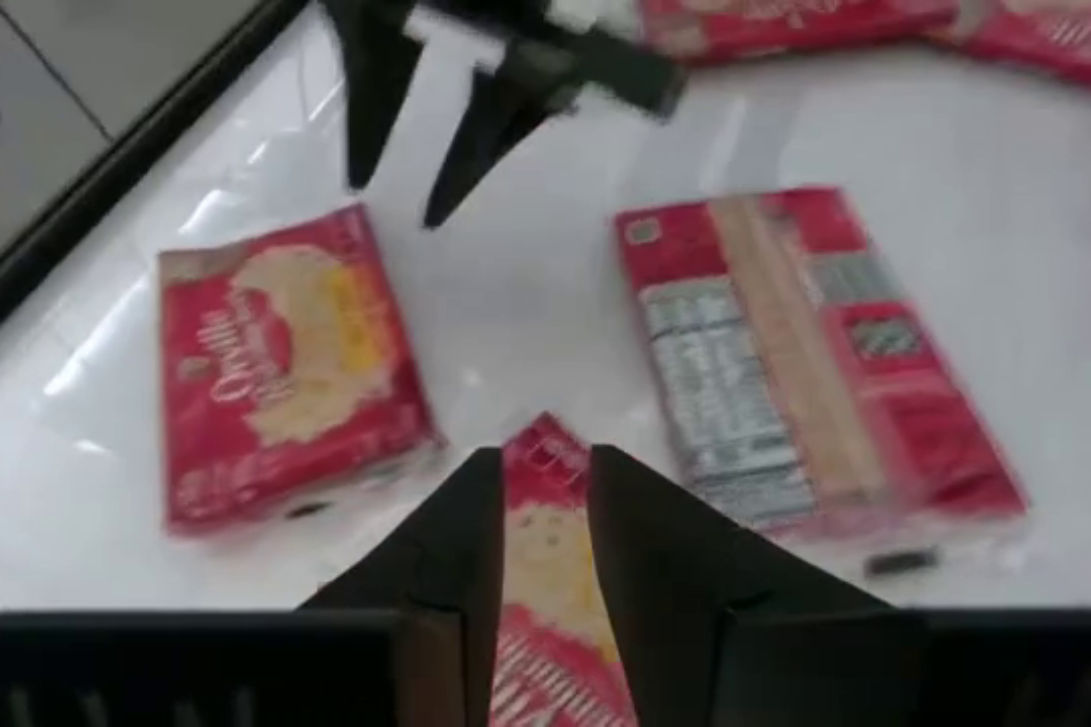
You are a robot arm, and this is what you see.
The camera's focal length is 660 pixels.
open gripper how much for the red popcorn bag at (298, 406), in centimeters? Tell me briefly.
The width across the red popcorn bag at (298, 406) works out to 10.6 cm.
